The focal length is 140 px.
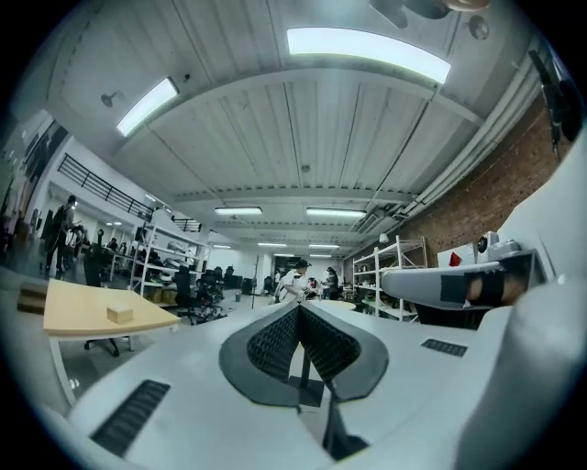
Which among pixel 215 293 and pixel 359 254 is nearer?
pixel 215 293

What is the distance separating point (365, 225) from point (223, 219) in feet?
14.24

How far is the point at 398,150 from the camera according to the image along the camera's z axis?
1.51m

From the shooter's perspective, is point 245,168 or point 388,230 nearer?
point 245,168

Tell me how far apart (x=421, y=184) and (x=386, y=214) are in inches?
39.36

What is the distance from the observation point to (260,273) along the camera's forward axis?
5546mm

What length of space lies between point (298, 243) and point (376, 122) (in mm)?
4478

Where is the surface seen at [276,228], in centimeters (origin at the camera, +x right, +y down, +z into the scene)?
(-66.4, -19.7, 441.6)

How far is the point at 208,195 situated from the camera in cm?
279.9

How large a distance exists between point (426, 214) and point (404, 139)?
1.60 meters

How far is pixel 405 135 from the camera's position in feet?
4.17

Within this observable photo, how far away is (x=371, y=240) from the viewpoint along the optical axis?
4749 millimetres

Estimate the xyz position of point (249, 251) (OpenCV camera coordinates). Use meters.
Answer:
(-2.052, 0.730, 5.842)

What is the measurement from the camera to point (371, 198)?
2360mm

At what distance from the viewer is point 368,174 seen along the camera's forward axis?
6.837 feet

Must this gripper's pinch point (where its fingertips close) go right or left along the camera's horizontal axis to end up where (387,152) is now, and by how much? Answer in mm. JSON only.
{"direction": "right", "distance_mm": 1259}

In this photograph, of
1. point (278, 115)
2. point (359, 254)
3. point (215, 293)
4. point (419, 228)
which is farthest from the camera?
point (359, 254)

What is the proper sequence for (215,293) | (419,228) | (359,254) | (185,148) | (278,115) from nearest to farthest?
1. (278,115)
2. (185,148)
3. (419,228)
4. (215,293)
5. (359,254)

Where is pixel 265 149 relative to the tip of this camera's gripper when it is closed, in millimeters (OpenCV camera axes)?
(-455, -1253, 1652)

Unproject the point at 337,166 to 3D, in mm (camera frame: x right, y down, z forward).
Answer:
(617, -1052, 2001)

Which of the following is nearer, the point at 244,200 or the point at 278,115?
the point at 278,115

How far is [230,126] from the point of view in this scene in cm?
138.2

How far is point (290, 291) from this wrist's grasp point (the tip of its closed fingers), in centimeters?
230.0

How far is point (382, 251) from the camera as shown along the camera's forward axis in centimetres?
271.0

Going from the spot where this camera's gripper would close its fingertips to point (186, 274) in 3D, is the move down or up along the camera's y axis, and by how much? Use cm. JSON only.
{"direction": "down", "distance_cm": 82.7}

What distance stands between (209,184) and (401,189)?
3844 mm

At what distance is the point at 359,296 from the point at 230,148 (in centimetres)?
413.4
